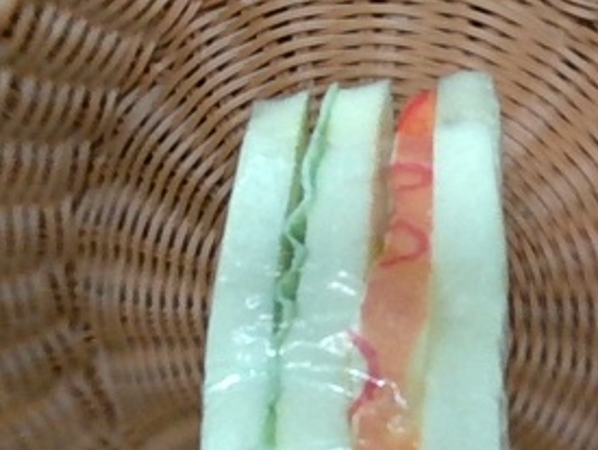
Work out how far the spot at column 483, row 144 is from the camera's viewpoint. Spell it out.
One hundred fifty-three millimetres

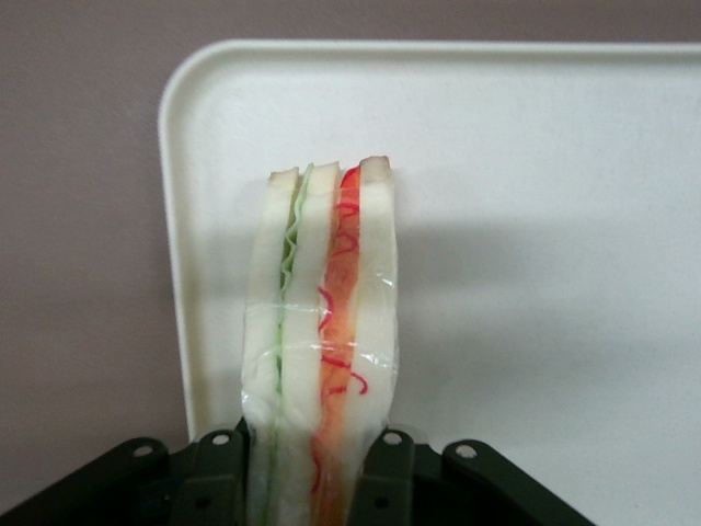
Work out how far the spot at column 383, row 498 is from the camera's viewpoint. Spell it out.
Eighty-seven millimetres

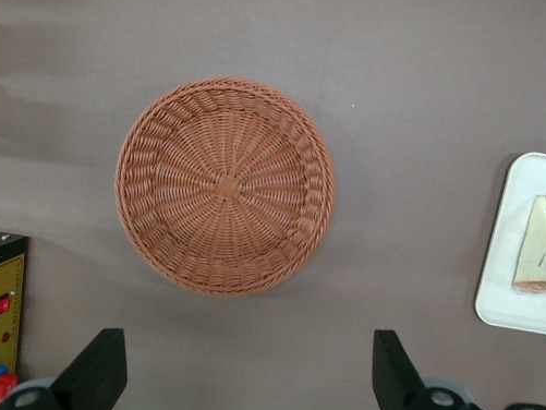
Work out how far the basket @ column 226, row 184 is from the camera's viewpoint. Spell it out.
Six hundred six millimetres

